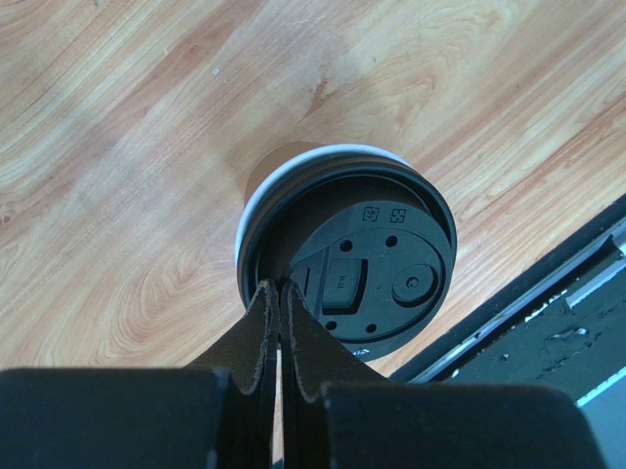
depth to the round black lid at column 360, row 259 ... 0.16 m
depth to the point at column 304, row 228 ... 0.15 m
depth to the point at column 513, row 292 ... 0.34 m
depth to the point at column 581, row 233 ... 0.33 m
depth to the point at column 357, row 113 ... 0.25 m
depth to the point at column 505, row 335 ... 0.35 m
